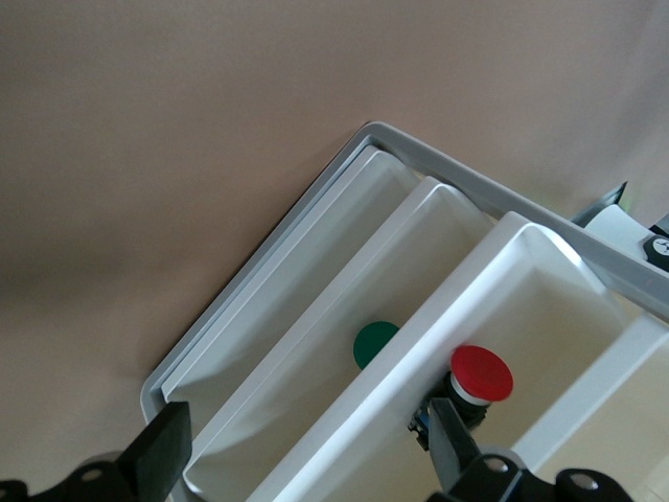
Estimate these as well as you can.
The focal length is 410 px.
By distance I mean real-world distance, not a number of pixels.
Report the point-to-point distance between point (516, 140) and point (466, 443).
40.2 cm.
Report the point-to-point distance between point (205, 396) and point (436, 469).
24.1 cm.
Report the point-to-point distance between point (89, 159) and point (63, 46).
5.5 cm.
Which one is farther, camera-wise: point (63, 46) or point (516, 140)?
Point (516, 140).
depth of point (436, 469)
13.8 cm.
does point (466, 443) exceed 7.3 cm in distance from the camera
Yes.
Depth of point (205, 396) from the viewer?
32.8 cm.
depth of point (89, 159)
21.5 cm.
